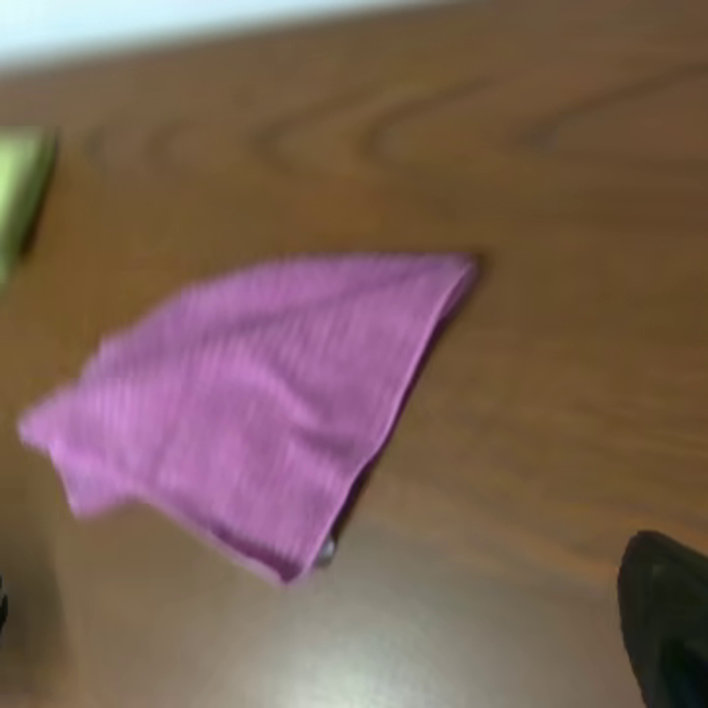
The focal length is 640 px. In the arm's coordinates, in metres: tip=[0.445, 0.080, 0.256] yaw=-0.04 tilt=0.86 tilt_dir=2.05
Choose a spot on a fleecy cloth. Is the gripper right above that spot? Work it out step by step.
Fleecy cloth: at (221, 421)
Where the gripper would land: (566, 555)
Offset right in the image ≈ -0.213 m
Offset up in the image ≈ 0.084 m
Image right, in the arm's axes = (cos(yaw), sin(yaw)) = (cos(-0.04), sin(-0.04)) = (0.999, -0.040)
Image up, in the arm's axes = (-sin(yaw), cos(yaw)) = (0.040, 0.999)
Move = offset right × image right + offset up × image up = -0.213 × (0.999, -0.040) + 0.084 × (0.040, 0.999) = (-0.209, 0.092) m
Goal = tip + move = (0.445, 0.080) + (-0.209, 0.092) = (0.236, 0.172) m
Distance to move = √((-0.209)² + 0.092²) = 0.228 m
Lined up (within 0.02 m)? 0.228 ≥ 0.02, so no
